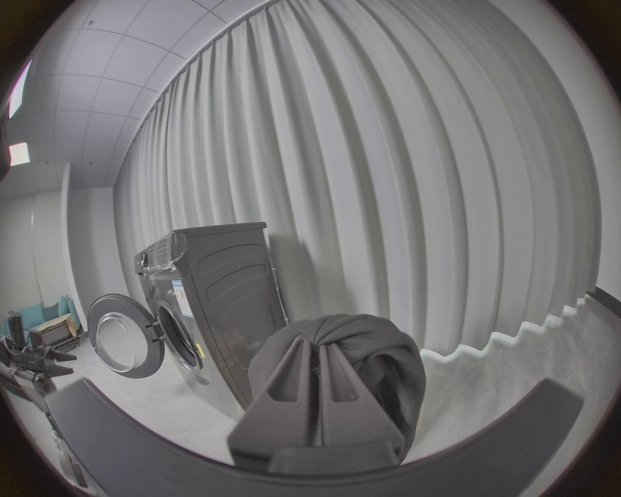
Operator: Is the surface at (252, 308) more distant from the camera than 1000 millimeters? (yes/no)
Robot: no
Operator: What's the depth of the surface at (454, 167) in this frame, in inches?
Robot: The z-distance from the camera to the surface at (454, 167) is 21.3 inches.
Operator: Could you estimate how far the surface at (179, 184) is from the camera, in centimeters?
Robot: Measured from the camera, the surface at (179, 184) is 113.2 centimeters away.
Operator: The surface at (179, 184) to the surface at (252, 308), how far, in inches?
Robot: The estimated distance from the surface at (252, 308) to the surface at (179, 184) is 50.4 inches.
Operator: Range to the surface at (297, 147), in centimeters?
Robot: Along the camera's viewing axis, the surface at (297, 147) is 74.6 centimeters out.
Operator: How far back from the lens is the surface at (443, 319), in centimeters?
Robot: From the viewpoint of this photo, the surface at (443, 319) is 63.3 centimeters away.
